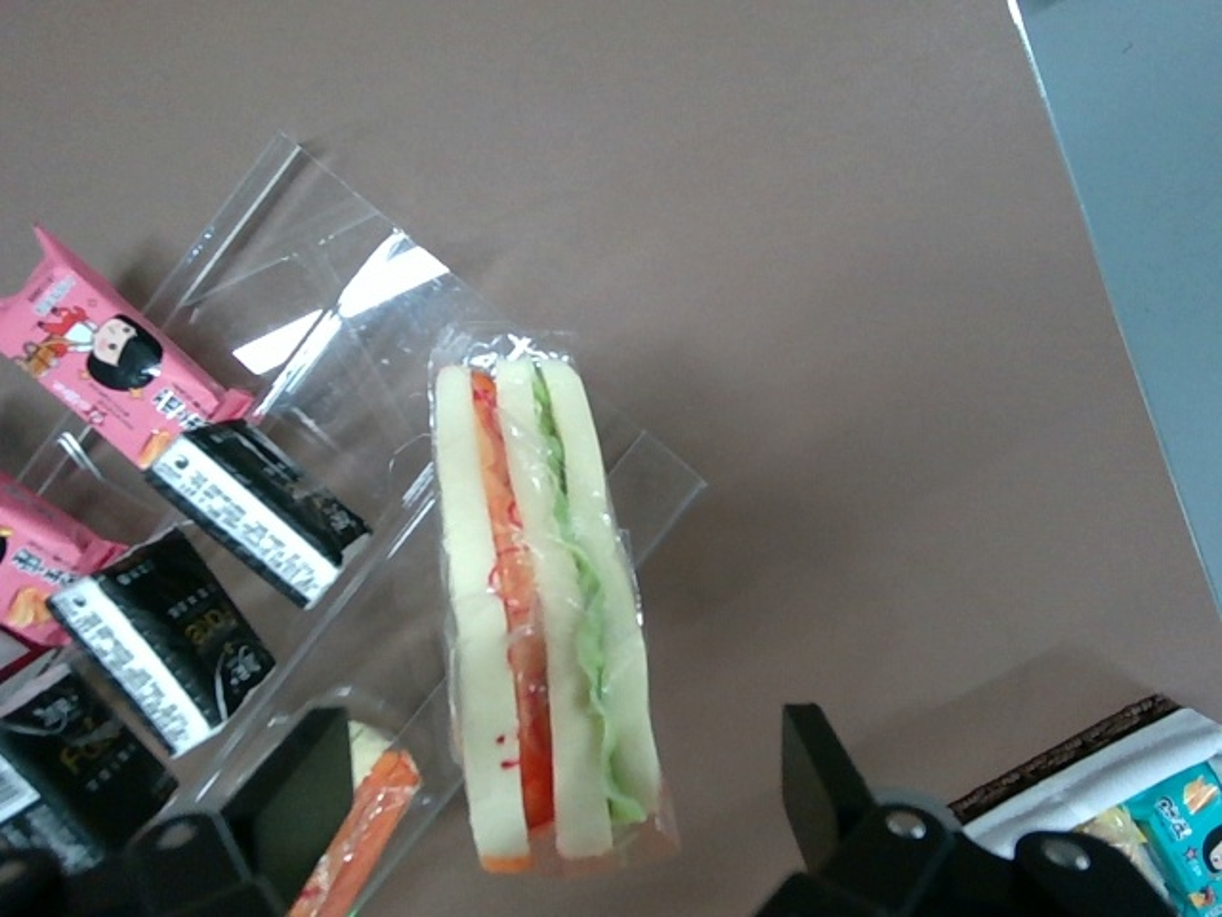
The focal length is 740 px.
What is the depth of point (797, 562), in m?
0.434
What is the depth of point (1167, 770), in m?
0.415
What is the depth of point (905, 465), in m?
0.431
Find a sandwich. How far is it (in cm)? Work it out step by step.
Position in the image: (548, 686)
Endpoints: (453, 622), (636, 598)
Apparent size = √((636 - 453)² + (622 - 598)²) = 185 px
Actual size ≈ 5.0 cm
Distance = focal length × actual size / apparent size = 740 × 5.0 / 185 = 20.0 cm
